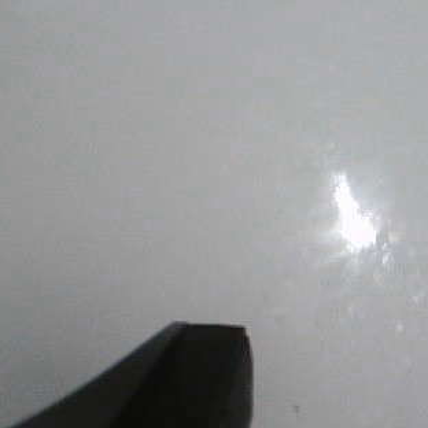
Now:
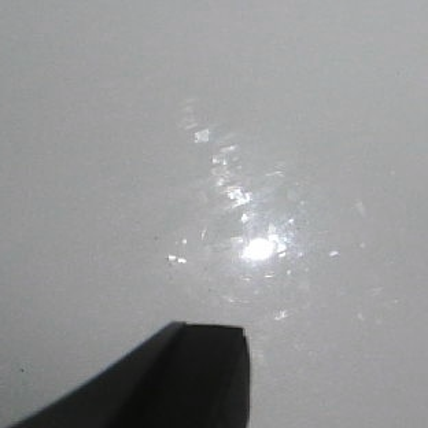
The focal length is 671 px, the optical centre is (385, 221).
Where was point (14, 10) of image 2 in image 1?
[105, 73]
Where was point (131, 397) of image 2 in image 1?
on the gripper
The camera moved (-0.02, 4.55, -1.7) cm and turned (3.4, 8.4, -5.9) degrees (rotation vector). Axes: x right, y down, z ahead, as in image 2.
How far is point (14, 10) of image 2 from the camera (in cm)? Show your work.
Same point in image 1: (105, 73)
Lens distortion: small
Without the rotation = (105, 73) rotated by (-3.4, -8.4, 5.9) degrees = (2, 70)
Shift in y = 70 - 10 = 60 px
Pixels from centre = 70 - 221 = -151 px
Depth = (focal length × move down - pixels from centre × move ahead) / shift = (671 × 4.55 - (-151) × (-1.7)) / 60 = (3053.05 - 256.7) / 60 = 2796.35 / 60 = 46.6 cm
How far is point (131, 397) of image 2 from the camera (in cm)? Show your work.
Same point in image 1: it moves with the camera, so can't triangulate
Depth by eye ≈ 8.8 cm
